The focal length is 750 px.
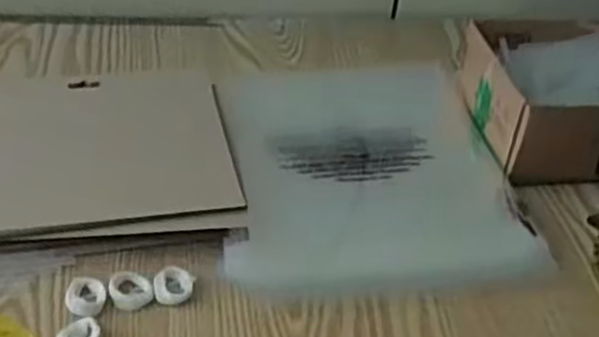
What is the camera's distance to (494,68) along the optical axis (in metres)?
0.574

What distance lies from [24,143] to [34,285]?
0.133 meters

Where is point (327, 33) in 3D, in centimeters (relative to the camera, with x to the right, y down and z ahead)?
(2.7, -13.0, 73.7)

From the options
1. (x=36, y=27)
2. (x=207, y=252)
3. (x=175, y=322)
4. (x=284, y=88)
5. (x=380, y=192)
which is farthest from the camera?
(x=36, y=27)

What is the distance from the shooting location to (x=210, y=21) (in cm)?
73.0

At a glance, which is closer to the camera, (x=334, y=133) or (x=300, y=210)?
(x=300, y=210)

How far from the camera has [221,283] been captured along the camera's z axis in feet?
1.547

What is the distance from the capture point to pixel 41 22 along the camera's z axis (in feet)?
2.293

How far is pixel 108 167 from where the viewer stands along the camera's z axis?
54.2 centimetres

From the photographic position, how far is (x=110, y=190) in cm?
52.7

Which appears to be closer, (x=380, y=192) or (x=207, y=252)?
(x=207, y=252)

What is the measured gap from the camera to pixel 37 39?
2.224 feet

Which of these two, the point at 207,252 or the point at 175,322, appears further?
the point at 207,252

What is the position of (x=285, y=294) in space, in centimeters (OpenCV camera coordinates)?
(-0.9, 7.9, 47.2)

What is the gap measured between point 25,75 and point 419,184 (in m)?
0.341

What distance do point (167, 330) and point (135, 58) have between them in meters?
0.308

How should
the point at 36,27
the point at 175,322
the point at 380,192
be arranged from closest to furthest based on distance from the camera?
the point at 175,322, the point at 380,192, the point at 36,27

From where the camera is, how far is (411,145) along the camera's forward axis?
1.909 feet

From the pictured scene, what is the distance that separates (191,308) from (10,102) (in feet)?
0.825

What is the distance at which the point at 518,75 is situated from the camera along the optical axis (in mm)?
640

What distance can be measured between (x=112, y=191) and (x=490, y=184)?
0.891 feet

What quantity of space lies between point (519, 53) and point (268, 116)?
226mm

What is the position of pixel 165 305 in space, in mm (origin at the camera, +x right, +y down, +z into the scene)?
(-82, 83, 454)
